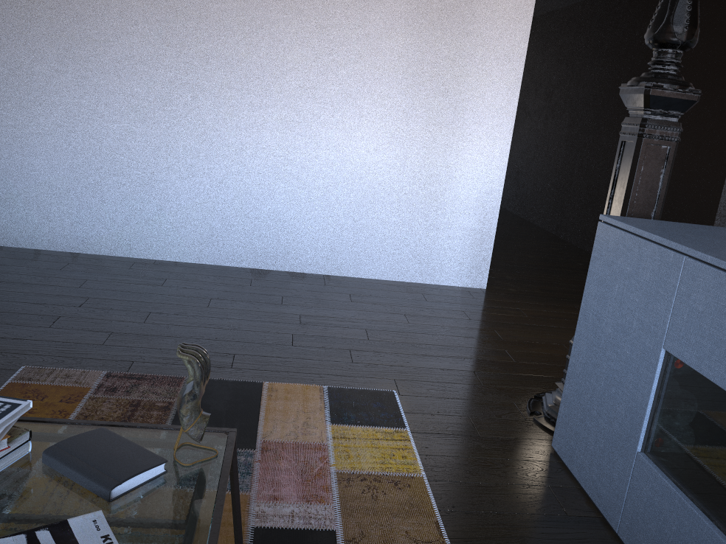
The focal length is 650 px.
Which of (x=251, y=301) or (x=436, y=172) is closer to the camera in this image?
(x=251, y=301)

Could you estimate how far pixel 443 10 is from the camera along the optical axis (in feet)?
12.8

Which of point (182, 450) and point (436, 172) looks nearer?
point (182, 450)

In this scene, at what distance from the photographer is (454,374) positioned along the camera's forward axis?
287cm

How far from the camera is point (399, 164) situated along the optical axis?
4.11 meters

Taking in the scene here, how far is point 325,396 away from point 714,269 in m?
1.43

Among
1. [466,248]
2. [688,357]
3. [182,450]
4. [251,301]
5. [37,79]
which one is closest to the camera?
[182,450]

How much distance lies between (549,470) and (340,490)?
0.73 m

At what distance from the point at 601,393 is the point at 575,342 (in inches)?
9.6

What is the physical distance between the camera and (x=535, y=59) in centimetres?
805

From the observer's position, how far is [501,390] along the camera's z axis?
9.03ft

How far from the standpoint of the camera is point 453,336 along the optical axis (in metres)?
3.36

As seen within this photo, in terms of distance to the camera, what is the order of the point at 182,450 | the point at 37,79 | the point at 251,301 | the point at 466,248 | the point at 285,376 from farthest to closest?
the point at 466,248
the point at 37,79
the point at 251,301
the point at 285,376
the point at 182,450

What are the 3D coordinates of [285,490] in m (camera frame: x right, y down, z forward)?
(-0.22, 0.62, 1.85)

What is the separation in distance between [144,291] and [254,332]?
78 cm

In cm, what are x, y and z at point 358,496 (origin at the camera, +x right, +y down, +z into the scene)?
(-1, 64, 187)

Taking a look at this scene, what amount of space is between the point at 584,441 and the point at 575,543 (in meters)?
0.36

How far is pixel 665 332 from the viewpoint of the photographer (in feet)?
5.53

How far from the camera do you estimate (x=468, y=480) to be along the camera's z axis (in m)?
2.03

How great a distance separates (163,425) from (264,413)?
3.19 ft

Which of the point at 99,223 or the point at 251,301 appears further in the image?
the point at 99,223

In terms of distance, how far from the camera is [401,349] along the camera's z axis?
3090mm

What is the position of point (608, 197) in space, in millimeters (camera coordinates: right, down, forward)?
(901, -272, 2400)
